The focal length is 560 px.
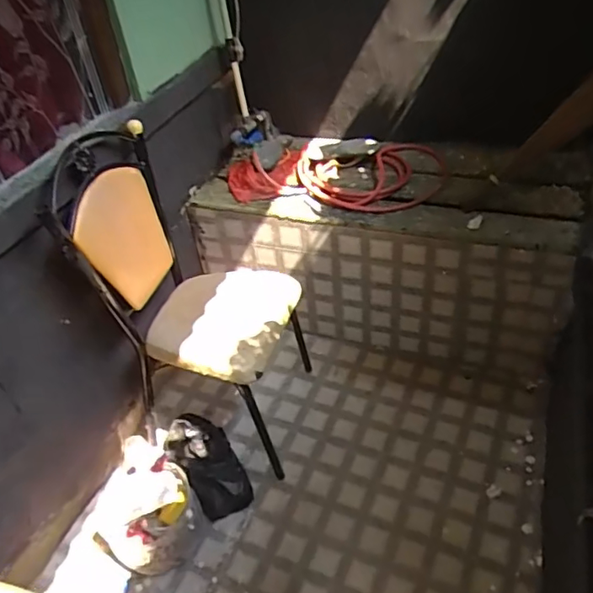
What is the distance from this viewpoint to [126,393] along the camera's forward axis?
1.759 meters

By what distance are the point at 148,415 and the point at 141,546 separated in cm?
45.7

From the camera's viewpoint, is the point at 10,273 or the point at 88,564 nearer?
the point at 10,273

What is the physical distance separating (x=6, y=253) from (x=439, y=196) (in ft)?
4.189

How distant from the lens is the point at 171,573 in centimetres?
150.2

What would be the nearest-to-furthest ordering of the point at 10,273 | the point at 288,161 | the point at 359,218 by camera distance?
the point at 10,273, the point at 359,218, the point at 288,161

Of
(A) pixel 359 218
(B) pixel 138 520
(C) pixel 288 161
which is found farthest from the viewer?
(C) pixel 288 161

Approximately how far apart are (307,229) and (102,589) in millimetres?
1200

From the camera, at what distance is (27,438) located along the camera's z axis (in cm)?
146.3

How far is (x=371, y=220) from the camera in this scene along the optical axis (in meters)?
1.775

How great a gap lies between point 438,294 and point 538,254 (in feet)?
1.096

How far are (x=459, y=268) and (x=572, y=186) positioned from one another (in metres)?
0.494

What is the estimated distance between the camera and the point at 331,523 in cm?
160.1

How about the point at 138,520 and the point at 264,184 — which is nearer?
the point at 138,520

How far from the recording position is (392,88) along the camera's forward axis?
6.799ft

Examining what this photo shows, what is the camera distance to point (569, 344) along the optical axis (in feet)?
5.785

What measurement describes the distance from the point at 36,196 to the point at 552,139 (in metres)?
1.451

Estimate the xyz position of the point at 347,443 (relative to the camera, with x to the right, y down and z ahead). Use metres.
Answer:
(0.163, 0.471, 1.798)

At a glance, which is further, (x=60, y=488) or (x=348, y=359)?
(x=348, y=359)

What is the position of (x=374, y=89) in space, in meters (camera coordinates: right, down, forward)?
(0.278, -0.738, 2.002)

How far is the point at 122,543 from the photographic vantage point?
5.051 ft

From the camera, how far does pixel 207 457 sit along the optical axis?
5.363 ft

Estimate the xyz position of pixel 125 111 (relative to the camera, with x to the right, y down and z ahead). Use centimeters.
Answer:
(-46.9, -50.6, 153.4)
